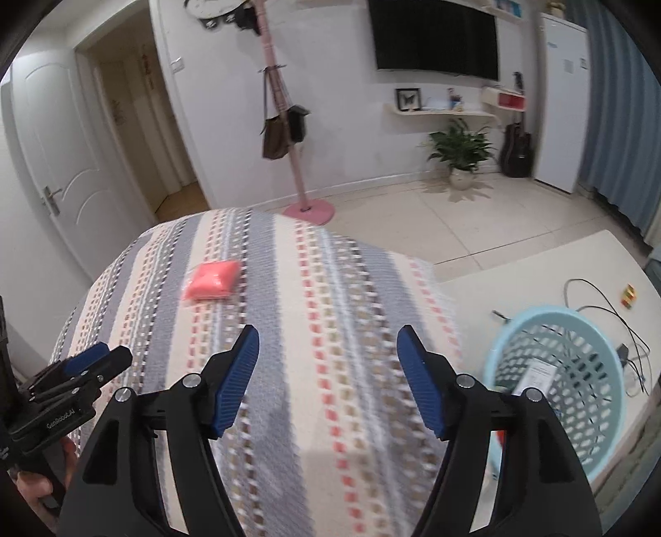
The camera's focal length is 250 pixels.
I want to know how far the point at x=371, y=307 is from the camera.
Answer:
~216 mm.
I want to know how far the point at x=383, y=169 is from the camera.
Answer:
~1782 mm.
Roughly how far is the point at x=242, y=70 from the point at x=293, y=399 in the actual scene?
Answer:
~1709 mm.
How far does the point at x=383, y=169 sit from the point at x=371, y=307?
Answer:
~1787 mm.
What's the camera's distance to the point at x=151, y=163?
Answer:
~2348 mm.
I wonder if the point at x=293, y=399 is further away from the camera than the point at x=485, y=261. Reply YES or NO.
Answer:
NO.
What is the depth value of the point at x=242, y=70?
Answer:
~1140 mm.
